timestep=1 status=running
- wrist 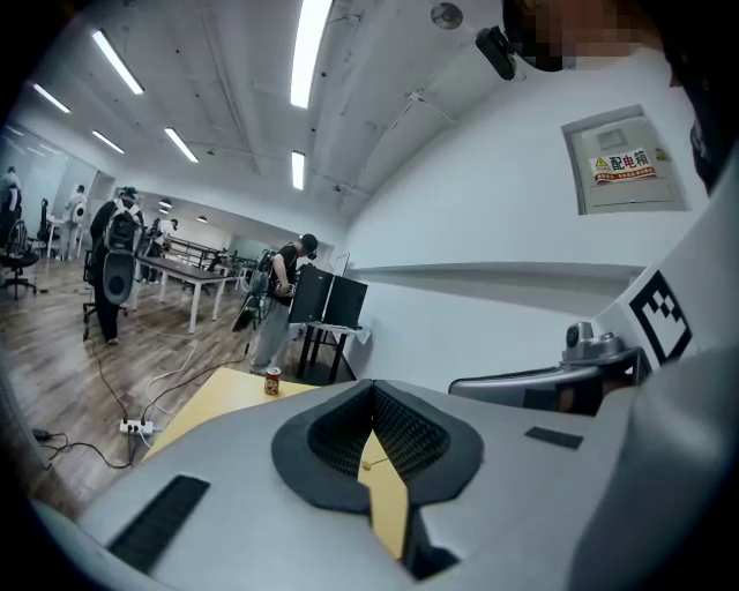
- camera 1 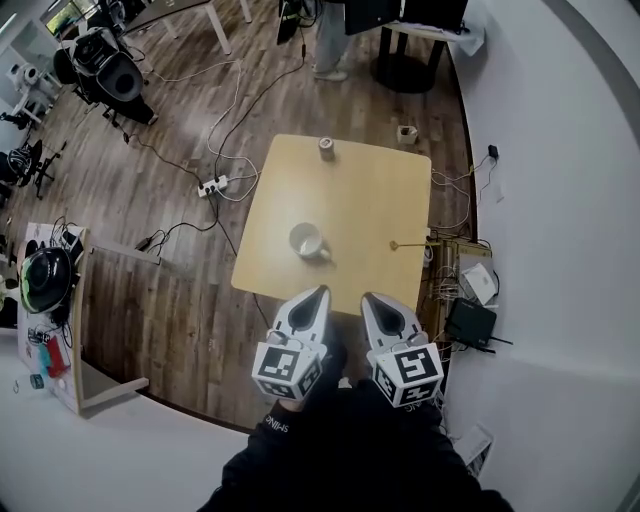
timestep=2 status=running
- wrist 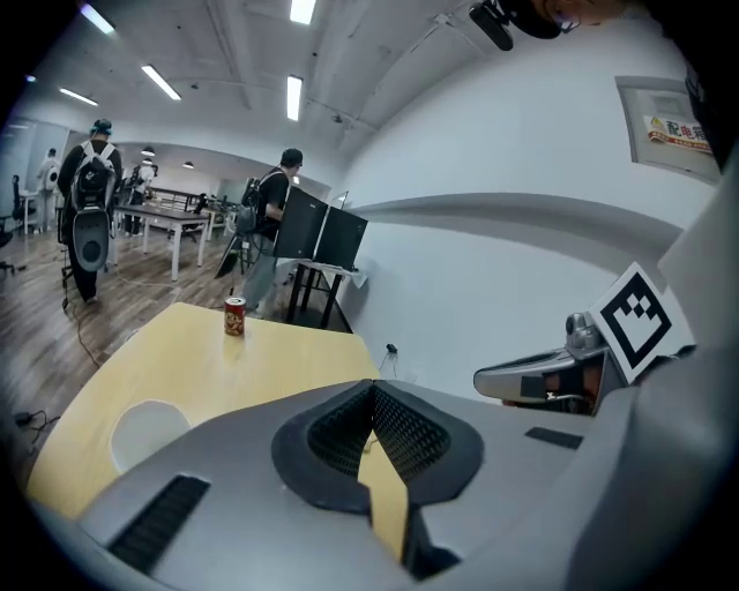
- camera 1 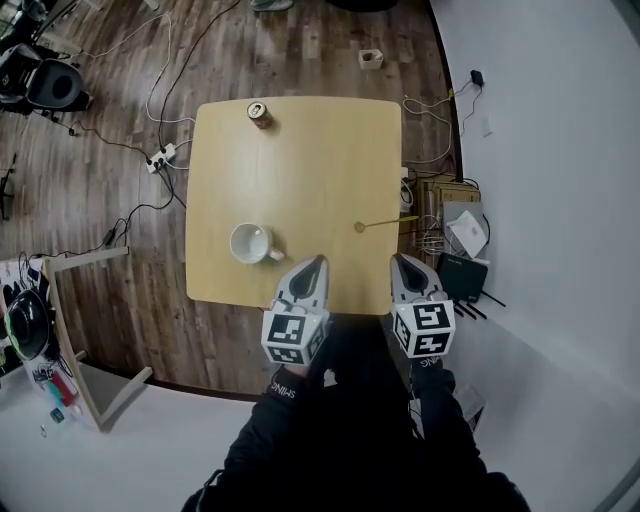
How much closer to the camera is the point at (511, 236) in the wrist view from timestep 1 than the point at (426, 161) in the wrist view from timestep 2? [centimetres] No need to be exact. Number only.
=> 45
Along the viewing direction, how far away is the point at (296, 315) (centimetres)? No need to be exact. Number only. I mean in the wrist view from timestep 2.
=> 194
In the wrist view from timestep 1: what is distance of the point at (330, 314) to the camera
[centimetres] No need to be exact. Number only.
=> 166
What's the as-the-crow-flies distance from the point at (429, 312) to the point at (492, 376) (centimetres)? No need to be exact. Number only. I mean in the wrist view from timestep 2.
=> 94
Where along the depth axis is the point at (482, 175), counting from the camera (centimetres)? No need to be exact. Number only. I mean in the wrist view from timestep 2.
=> 69
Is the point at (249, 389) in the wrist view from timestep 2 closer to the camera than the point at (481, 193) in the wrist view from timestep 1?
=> yes
